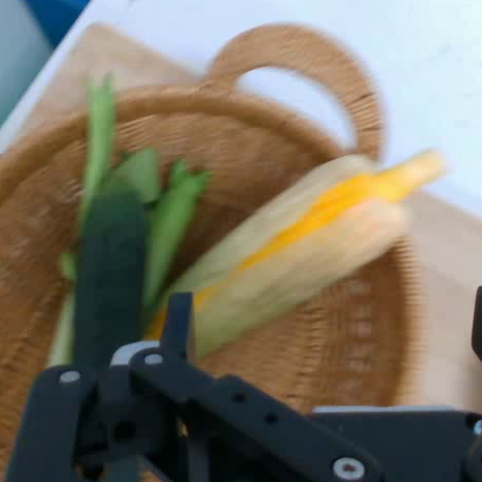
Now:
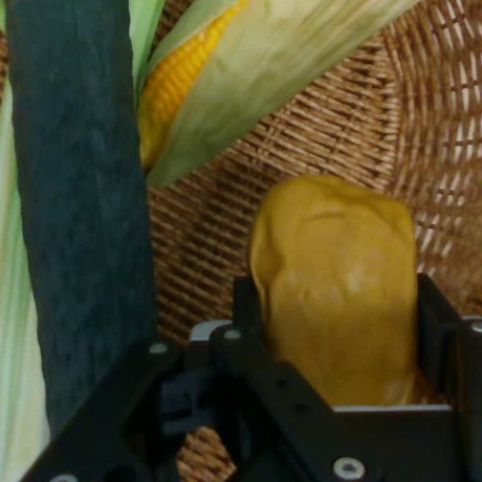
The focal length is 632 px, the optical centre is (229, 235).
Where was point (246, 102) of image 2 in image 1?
[214, 338]
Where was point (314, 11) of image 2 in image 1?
[255, 298]
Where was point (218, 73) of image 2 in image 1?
[197, 321]
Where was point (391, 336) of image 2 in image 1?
out of view
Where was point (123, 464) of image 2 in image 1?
on the gripper
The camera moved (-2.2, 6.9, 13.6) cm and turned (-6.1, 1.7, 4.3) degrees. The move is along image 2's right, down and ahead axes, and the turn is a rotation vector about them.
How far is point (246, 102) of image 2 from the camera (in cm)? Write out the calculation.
Match in image 1: (214, 338)
Lens distortion: small
Without the rotation = (214, 338) rotated by (6.1, -1.7, -4.3) degrees = (201, 271)
Disparity in y = 271 − 102 = 169 px
Pixels from centre = 271 − 235 = 36 px
Depth = (focal length × move down − pixels from centre × move ahead) / disparity = (632 × 6.9 − 36 × 13.6) / 169 = (4360.8 − 489.6) / 169 = 3871.2 / 169 = 22.9 cm
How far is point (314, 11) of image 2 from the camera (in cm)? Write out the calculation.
Match in image 1: (255, 298)
Lens distortion: small
Without the rotation = (255, 298) rotated by (6.1, -1.7, -4.3) degrees = (238, 229)
Disparity in y = 229 − 11 = 218 px
Pixels from centre = 229 − 235 = -6 px
Depth = (focal length × move down − pixels from centre × move ahead) / disparity = (632 × 6.9 − (-6) × 13.6) / 218 = (4360.8 − (-81.6)) / 218 = 4442.4 / 218 = 20.4 cm
